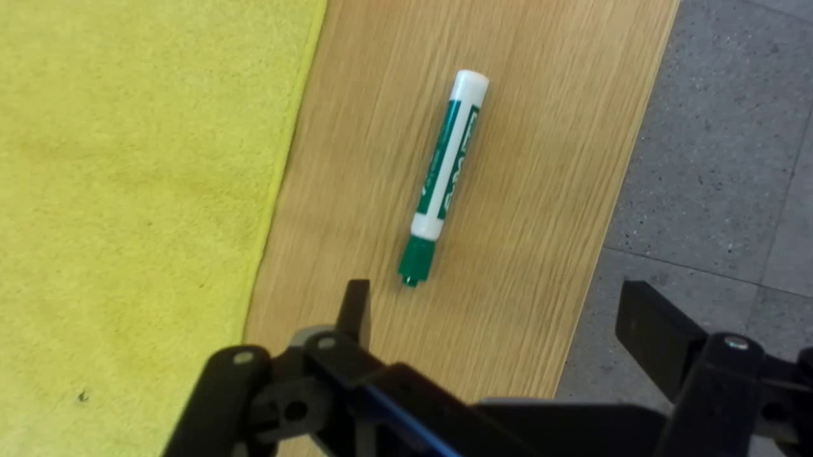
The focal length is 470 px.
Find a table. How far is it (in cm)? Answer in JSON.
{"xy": [527, 191], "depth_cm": 27.6}
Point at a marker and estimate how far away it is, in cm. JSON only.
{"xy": [444, 167], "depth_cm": 25.7}
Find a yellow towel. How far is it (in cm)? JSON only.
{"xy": [140, 191], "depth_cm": 25.2}
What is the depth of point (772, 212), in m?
1.165
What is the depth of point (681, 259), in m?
1.155
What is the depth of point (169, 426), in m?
0.269
